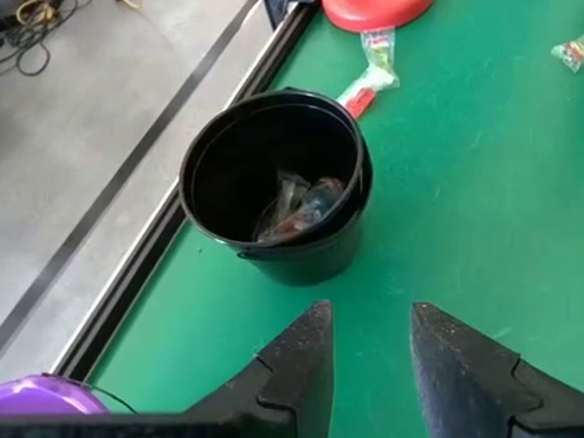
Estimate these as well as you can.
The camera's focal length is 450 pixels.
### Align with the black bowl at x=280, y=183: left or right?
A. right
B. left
B

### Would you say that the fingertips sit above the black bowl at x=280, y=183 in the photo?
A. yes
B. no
B

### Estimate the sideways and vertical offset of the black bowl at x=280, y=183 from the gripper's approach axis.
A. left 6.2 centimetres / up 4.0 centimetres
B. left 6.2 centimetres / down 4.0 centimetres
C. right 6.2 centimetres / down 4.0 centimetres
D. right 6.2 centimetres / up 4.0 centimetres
B

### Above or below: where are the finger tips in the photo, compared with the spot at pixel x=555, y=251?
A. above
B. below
B

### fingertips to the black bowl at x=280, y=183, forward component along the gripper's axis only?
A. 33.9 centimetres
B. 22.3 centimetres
A

